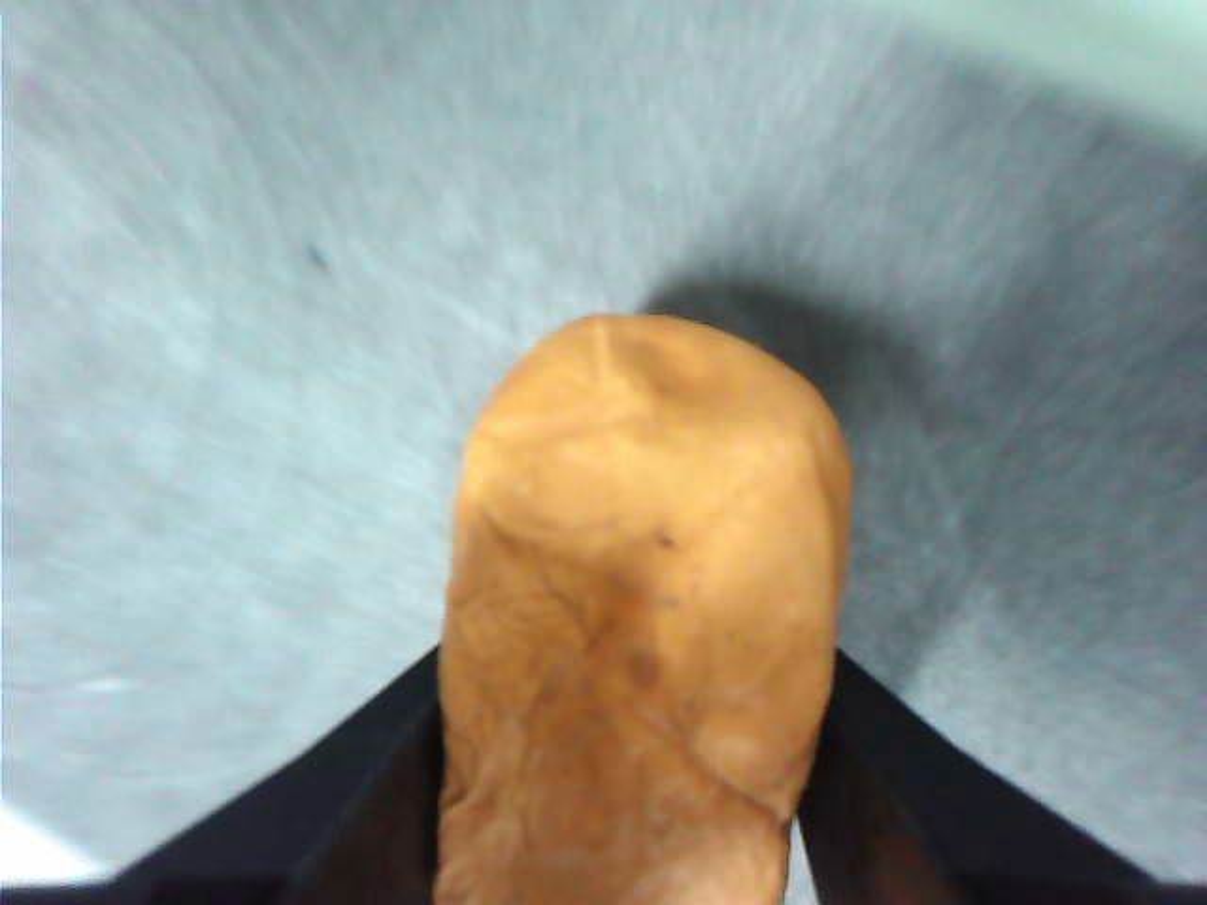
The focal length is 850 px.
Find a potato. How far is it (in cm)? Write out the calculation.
Location: (661, 481)
Edges: (448, 599), (834, 640)
Size in the image = sqrt((834 - 448)**2 + (640 - 599)**2) = 388 px
Real size ~ 4.3 cm
Distance from the camera = focal length * real size / size in the image = 850 * 4.3 / 388 = 9.4 cm
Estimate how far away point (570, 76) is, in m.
0.139
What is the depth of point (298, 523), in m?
0.160
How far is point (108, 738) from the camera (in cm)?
17.7
